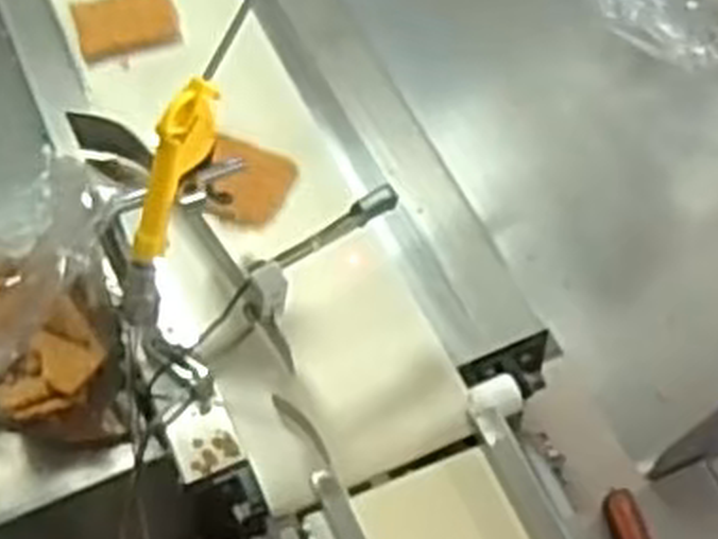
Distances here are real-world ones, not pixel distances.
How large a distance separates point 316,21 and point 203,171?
281 mm

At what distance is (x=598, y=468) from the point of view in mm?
790

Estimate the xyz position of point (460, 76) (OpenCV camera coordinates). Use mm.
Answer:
(90, -170, 999)

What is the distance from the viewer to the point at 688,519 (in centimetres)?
76.5

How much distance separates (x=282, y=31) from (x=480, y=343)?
0.355m

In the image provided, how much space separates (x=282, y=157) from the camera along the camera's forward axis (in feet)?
3.044

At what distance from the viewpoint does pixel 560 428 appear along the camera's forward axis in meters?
0.816

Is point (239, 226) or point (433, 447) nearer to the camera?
point (433, 447)

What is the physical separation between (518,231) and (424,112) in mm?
143

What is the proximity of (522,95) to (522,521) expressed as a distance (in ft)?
1.313

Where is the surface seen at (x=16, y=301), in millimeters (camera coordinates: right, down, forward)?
(-234, 22, 793)

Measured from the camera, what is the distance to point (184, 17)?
40.70 inches

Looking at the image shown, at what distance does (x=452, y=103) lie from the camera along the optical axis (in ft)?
3.215

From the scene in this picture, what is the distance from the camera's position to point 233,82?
38.02 inches

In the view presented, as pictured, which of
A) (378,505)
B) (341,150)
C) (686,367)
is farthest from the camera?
(341,150)

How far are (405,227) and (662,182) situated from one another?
26.1 cm

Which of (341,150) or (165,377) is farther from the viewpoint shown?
(341,150)

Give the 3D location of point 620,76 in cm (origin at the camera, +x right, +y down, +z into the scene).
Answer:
(23.4, -17.2, 100.0)

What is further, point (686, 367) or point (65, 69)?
point (65, 69)

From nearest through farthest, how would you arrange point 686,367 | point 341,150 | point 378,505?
point 378,505, point 686,367, point 341,150

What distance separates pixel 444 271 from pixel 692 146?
0.896 ft

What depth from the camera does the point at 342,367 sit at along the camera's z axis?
82.4 cm

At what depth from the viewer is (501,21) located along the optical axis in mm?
1041
